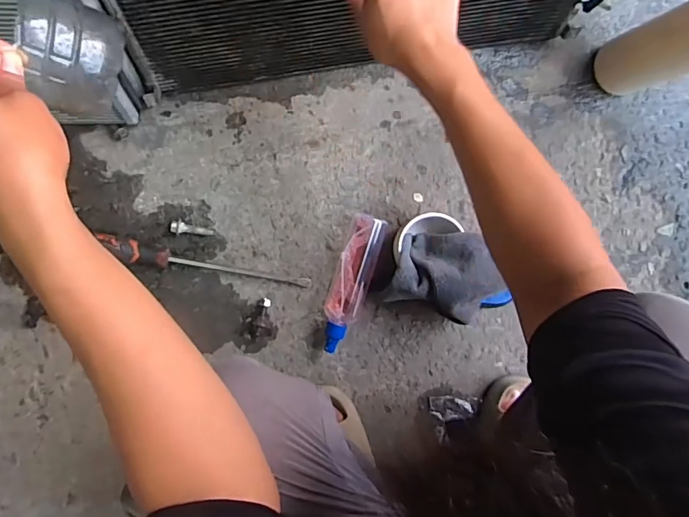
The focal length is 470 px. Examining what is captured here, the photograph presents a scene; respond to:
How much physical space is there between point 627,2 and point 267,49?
52.3cm

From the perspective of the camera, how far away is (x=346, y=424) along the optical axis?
64.6 cm

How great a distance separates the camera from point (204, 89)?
627mm

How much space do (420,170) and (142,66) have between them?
37.7 centimetres

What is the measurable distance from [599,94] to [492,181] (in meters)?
0.457

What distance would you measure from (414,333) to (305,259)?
0.619ft

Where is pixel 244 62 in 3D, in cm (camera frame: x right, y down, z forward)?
(-12.5, -24.4, 58.9)

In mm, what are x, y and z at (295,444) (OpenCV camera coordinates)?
(-37, 140, 357)

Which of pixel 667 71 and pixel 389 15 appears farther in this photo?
pixel 667 71

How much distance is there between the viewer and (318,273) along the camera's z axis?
25.95 inches

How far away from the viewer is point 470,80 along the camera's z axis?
362 millimetres

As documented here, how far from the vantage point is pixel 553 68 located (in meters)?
0.674

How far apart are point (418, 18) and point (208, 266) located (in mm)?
413

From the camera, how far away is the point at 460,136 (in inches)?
14.42

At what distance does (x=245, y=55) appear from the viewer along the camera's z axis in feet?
1.910

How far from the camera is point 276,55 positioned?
593 millimetres

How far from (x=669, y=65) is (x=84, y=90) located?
664 millimetres

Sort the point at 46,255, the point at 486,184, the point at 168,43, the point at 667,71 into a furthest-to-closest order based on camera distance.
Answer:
1. the point at 667,71
2. the point at 168,43
3. the point at 486,184
4. the point at 46,255

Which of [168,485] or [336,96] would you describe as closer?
[168,485]

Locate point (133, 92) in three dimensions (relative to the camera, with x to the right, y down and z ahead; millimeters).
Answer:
(-251, -197, 558)

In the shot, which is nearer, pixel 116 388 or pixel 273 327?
pixel 116 388

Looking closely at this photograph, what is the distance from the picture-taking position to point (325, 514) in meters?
0.350

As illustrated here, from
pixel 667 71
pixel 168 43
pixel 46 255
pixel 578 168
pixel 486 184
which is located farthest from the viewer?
pixel 578 168
